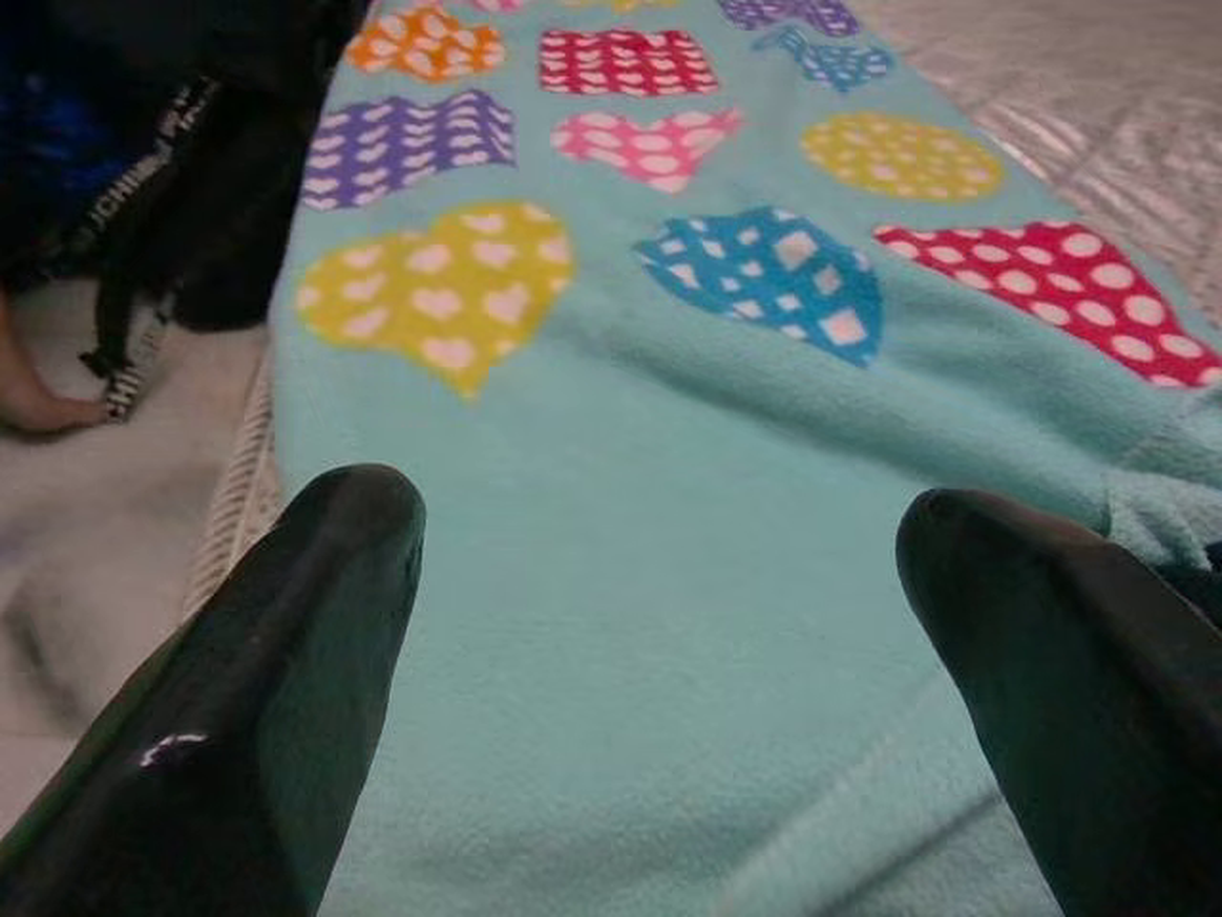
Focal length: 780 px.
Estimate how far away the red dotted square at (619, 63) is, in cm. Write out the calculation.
True size ≈ 13.6 cm
Endpoints: (541, 63), (709, 63)
Apparent size = 709 - 541 = 168 px
Depth = focal length × true size / apparent size = 780 × 13.6 / 168 = 63.1 cm
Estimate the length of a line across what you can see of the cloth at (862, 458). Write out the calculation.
True size ≈ 33.3 cm
Endpoints: (281, 458), (1184, 458)
Apparent size = 1184 - 281 = 903 px
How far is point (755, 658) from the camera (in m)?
0.231
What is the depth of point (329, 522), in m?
0.081
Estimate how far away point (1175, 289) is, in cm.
43.4
